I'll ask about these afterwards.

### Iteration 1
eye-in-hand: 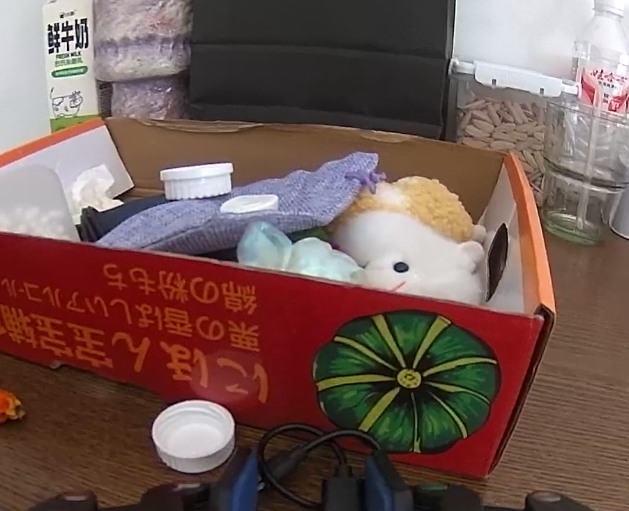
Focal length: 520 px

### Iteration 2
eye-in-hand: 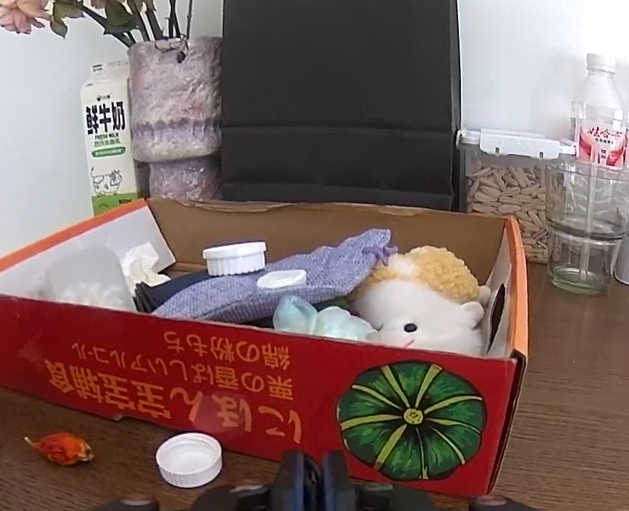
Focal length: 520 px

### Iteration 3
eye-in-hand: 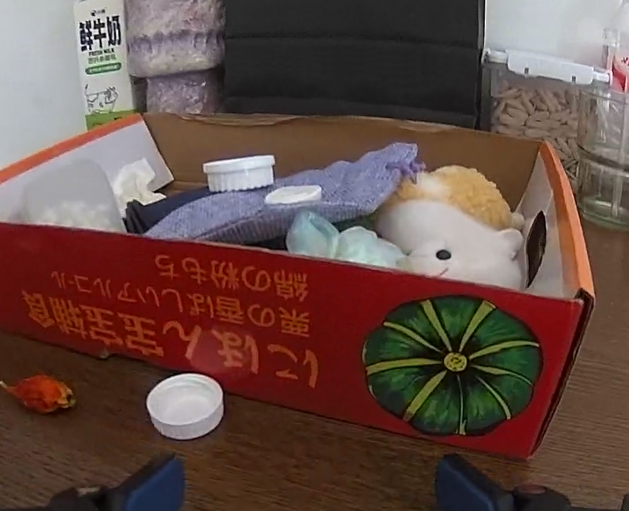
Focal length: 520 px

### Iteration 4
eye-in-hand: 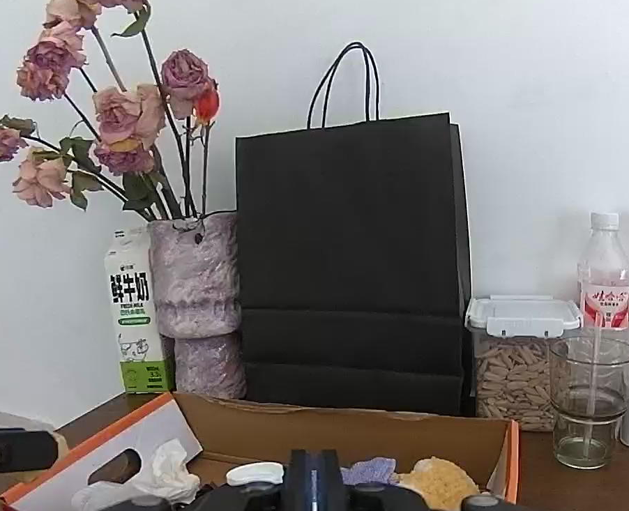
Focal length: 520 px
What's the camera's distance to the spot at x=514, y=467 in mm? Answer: 298 mm
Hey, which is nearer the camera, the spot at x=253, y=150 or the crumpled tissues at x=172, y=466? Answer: the crumpled tissues at x=172, y=466
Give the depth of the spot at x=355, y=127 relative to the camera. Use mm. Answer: 535 mm
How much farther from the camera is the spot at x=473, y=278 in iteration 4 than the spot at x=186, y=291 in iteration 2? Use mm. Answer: 313 mm
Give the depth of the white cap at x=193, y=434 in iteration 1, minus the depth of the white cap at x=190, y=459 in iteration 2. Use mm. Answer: -42 mm
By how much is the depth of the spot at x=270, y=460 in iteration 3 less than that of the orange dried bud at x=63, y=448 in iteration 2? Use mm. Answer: 43 mm
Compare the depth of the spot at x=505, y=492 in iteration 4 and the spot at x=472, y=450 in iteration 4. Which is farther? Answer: the spot at x=472, y=450 in iteration 4
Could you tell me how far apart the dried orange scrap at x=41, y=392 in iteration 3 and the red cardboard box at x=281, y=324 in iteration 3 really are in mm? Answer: 111 mm
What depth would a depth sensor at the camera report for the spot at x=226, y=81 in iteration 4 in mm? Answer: 699 mm
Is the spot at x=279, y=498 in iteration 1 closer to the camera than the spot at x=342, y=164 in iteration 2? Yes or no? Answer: yes
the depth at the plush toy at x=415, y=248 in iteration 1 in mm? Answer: 232 mm
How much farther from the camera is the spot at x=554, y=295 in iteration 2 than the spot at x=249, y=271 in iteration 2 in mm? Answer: 87 mm
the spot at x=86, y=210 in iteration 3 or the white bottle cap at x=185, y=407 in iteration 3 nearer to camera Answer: the white bottle cap at x=185, y=407 in iteration 3
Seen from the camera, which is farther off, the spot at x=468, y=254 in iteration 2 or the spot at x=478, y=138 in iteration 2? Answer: the spot at x=478, y=138 in iteration 2
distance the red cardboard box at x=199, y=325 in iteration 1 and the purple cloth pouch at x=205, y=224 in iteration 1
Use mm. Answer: 35 mm
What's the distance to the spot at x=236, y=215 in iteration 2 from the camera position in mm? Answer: 449 mm
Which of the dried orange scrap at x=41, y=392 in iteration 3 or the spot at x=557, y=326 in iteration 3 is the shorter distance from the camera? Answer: the spot at x=557, y=326 in iteration 3
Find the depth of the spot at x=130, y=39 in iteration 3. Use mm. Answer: 533 mm
